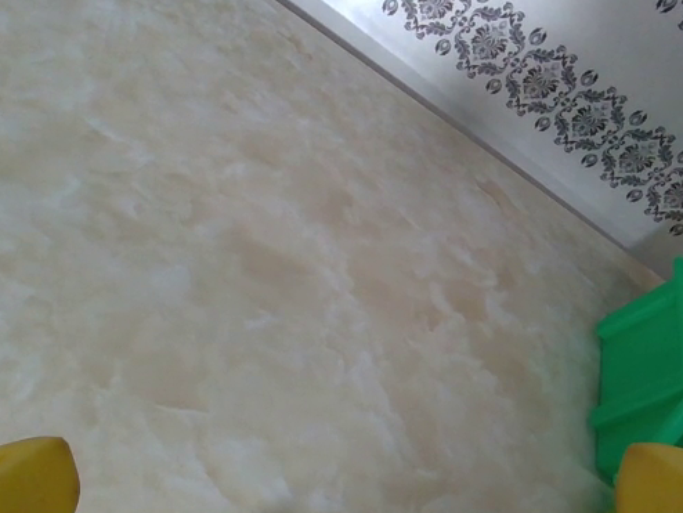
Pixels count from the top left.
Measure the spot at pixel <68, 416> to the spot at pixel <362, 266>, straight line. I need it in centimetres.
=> ~19.0 centimetres
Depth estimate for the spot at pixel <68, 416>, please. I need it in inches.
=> ~8.4 inches
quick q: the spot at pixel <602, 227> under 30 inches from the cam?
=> yep
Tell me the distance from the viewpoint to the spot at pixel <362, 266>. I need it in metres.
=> ~0.346 metres
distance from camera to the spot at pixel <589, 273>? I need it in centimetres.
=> ~49.0 centimetres
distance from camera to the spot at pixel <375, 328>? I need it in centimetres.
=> ~32.2 centimetres
